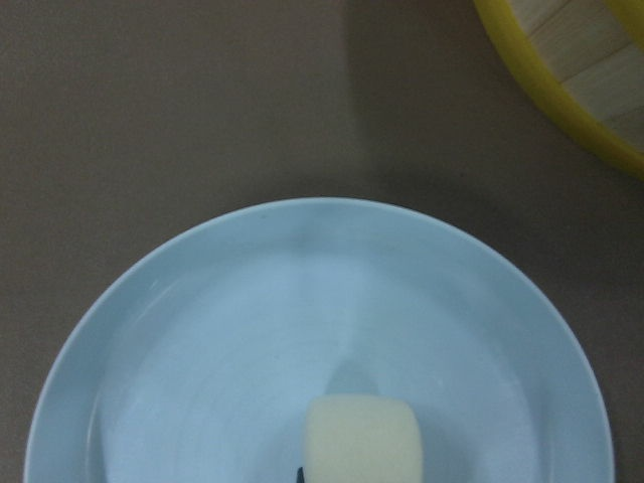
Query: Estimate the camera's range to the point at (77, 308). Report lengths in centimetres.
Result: 17
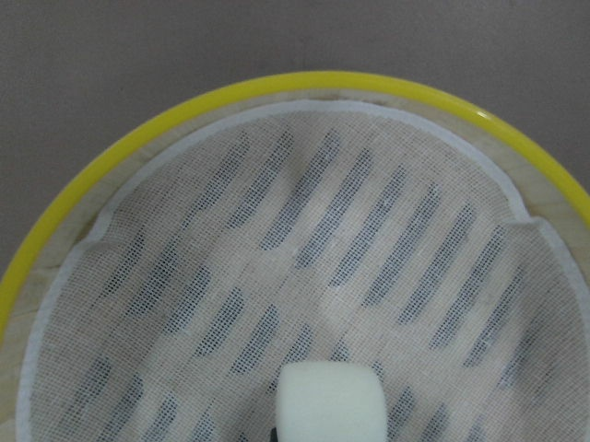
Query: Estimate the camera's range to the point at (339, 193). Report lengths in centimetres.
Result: 17
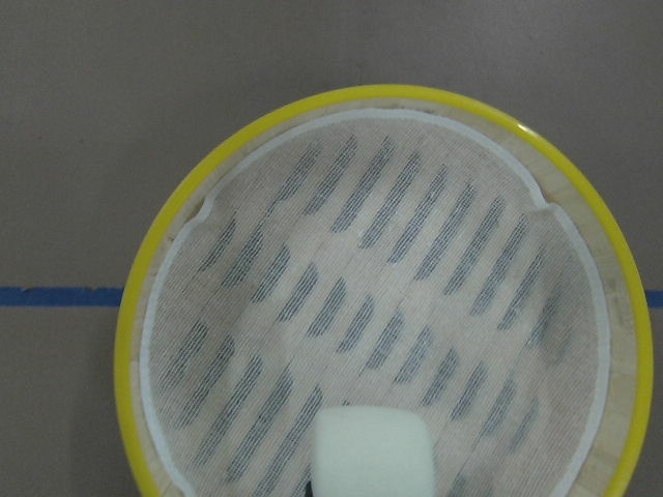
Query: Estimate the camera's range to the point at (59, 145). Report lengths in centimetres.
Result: 25
